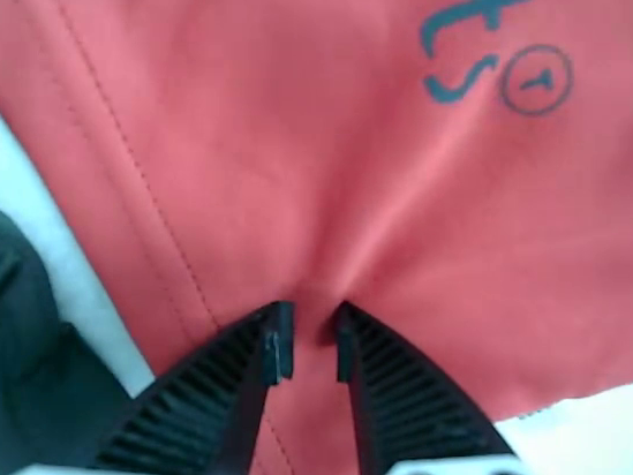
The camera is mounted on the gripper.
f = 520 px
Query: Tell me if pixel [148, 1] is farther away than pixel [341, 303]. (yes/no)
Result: no
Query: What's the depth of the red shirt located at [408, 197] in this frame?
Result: About 10.5 centimeters from the camera.
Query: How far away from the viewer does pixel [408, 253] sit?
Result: I'd say 11.2 centimeters.
